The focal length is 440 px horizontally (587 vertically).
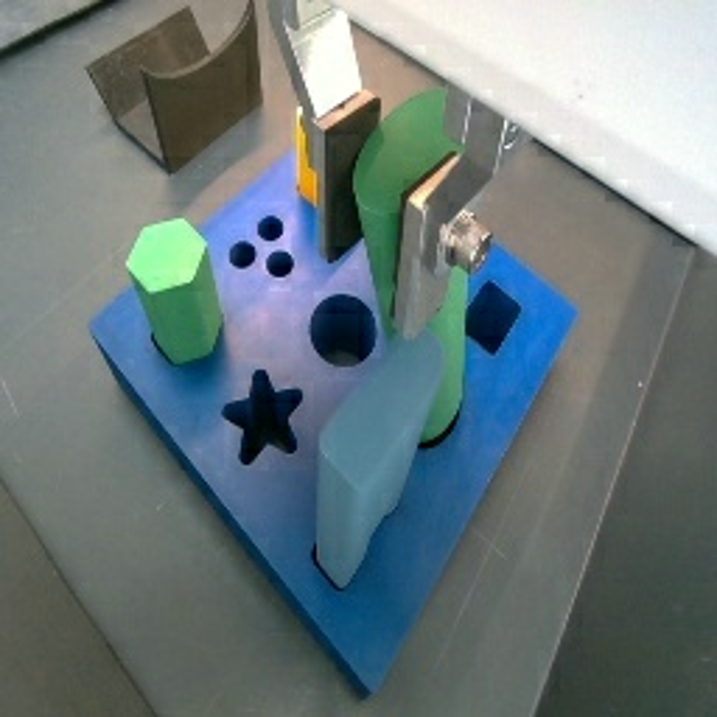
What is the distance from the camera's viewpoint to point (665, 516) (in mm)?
249

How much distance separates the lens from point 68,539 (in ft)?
0.860

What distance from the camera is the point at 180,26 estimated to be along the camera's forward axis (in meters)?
0.450

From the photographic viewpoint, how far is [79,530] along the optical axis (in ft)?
0.868

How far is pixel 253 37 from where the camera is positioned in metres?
0.410

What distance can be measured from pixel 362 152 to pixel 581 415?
264mm

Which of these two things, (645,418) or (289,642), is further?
(645,418)

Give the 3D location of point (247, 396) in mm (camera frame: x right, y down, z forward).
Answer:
(-59, 15, 254)

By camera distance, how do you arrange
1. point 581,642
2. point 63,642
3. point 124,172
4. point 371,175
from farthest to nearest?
point 124,172 > point 581,642 > point 63,642 > point 371,175

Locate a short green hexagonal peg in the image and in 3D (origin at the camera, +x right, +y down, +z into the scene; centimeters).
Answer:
[175,292], at (-9.0, -2.7, 22.4)

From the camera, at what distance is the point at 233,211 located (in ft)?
1.013

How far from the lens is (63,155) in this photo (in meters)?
0.400

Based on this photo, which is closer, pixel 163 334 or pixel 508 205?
pixel 163 334

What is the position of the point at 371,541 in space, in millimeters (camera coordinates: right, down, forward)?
(11, 69, 224)

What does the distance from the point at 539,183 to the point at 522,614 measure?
0.311 metres

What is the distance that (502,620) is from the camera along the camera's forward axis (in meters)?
0.261

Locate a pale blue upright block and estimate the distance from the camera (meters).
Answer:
(368, 477), 0.150 meters

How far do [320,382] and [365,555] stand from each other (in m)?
0.080

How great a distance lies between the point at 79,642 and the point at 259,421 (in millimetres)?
127
